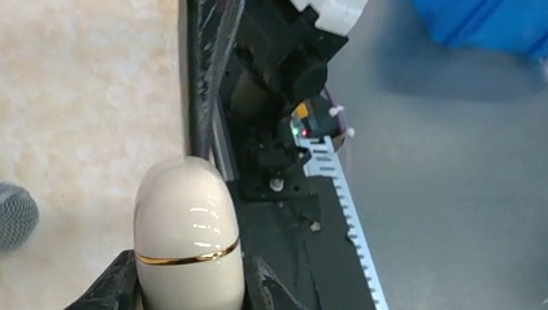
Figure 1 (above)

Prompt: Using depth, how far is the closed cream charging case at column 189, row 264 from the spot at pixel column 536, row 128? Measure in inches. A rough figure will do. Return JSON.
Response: {"answer_in": 29}

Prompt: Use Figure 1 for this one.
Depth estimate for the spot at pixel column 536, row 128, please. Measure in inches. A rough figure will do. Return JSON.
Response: {"answer_in": 30}

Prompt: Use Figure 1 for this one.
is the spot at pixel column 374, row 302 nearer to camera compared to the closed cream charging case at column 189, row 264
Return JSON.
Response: {"answer": false}

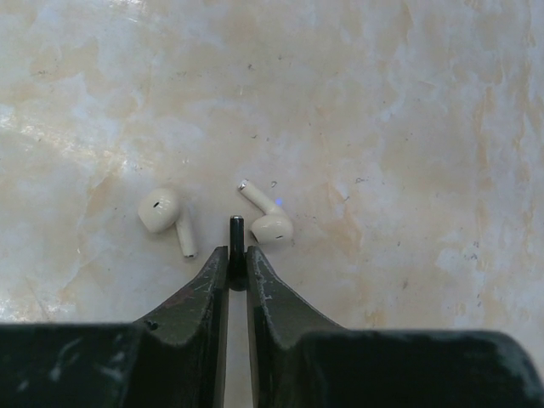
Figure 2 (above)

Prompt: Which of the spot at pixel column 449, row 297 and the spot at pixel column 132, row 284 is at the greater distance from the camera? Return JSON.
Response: {"answer": "spot at pixel column 449, row 297"}

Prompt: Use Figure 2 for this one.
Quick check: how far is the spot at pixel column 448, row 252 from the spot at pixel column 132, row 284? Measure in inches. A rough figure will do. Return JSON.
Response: {"answer_in": 7}

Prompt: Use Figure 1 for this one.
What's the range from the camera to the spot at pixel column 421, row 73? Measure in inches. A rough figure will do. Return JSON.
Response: {"answer_in": 29}

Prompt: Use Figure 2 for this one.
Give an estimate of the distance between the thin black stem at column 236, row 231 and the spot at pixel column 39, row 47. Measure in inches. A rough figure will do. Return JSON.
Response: {"answer_in": 4}

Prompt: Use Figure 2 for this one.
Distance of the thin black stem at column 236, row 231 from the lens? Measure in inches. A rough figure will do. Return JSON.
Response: {"answer_in": 6}

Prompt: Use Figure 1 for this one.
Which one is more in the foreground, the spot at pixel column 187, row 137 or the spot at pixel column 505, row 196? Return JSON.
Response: {"answer": "spot at pixel column 187, row 137"}

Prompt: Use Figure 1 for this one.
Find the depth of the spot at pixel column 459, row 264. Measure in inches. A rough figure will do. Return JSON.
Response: {"answer_in": 22}

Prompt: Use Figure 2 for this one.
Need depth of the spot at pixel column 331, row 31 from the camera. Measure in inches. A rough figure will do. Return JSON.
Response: {"answer_in": 7}

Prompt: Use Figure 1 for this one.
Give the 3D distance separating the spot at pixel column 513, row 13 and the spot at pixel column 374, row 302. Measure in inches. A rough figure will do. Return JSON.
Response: {"answer_in": 17}

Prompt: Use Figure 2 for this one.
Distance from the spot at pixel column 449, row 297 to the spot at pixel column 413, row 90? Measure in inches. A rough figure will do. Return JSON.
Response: {"answer_in": 5}

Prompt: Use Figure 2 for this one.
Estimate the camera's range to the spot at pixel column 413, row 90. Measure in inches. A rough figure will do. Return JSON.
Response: {"answer_in": 8}

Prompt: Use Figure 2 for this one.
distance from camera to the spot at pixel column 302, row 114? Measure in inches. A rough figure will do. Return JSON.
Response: {"answer_in": 7}

